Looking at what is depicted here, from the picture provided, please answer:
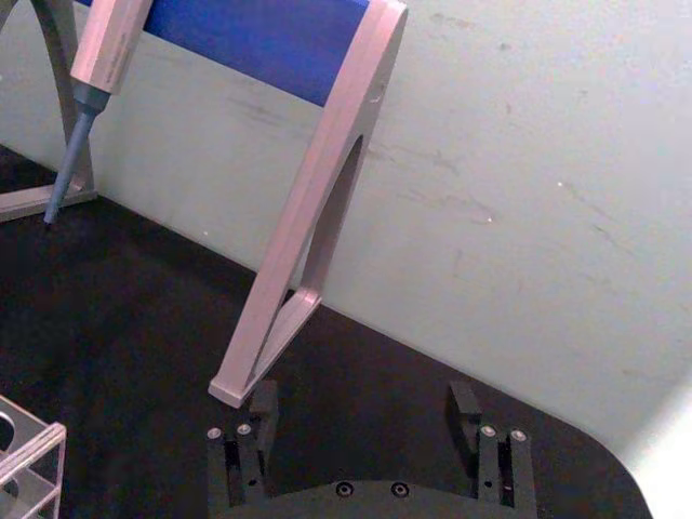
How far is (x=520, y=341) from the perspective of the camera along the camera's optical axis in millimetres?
410

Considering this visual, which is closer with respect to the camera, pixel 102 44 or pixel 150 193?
pixel 102 44

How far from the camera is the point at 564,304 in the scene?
0.387 meters

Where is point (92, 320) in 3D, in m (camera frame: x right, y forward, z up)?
(-0.189, 0.319, -0.046)

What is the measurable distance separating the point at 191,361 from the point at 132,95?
0.294 metres

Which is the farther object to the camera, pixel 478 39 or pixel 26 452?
pixel 478 39

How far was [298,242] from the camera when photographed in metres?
0.270

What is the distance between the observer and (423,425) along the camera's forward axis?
347mm

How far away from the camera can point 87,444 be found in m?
0.239

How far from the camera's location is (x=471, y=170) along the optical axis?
37.1 cm

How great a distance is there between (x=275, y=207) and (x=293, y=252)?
0.177 meters

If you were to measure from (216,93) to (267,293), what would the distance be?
23.9 cm

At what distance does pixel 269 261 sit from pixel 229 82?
0.222 m

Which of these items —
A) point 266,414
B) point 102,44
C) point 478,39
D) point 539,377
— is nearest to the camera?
point 266,414

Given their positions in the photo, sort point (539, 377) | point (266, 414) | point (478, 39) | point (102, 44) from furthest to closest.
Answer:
point (539, 377) → point (478, 39) → point (102, 44) → point (266, 414)

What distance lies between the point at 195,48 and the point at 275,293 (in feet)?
0.549

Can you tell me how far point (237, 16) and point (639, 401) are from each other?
1.541 ft

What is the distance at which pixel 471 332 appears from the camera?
1.380 ft

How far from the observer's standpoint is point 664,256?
353 millimetres

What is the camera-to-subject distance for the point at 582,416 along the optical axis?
1.373ft

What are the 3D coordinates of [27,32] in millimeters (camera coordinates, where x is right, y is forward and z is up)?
(-337, 452, 243)

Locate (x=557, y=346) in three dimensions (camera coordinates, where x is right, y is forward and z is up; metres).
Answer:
(0.203, 0.402, -0.082)

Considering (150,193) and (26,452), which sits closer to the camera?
(26,452)
